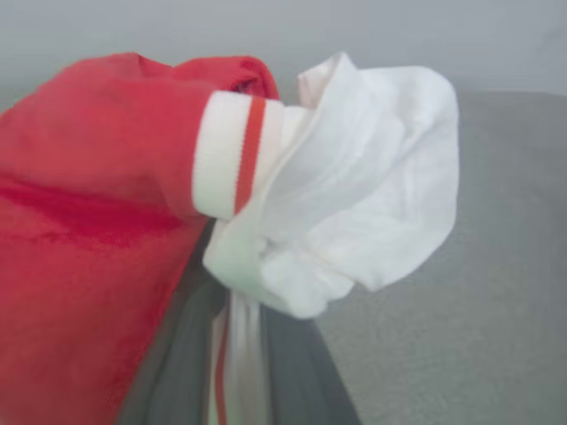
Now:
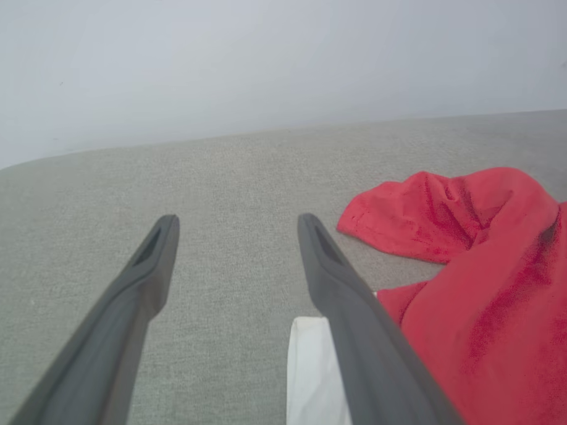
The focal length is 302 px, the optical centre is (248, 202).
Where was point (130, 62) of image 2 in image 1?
out of view
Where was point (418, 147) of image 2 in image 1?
[480, 171]
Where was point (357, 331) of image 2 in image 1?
moved
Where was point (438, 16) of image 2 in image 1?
out of view
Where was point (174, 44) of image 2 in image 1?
out of view
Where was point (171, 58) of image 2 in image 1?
out of view
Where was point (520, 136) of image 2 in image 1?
[563, 166]
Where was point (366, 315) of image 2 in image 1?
moved
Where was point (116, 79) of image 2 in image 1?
out of view
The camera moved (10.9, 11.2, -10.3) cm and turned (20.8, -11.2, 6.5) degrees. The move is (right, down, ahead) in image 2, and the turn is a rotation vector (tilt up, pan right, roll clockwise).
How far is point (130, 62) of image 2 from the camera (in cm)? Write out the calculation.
Match in image 1: out of view, so can't triangulate
Estimated depth ≈ 53.0 cm
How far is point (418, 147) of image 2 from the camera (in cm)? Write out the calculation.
Match in image 1: (480, 171)
Lens distortion: too large to triangulate
Estimated depth ≈ 37.5 cm
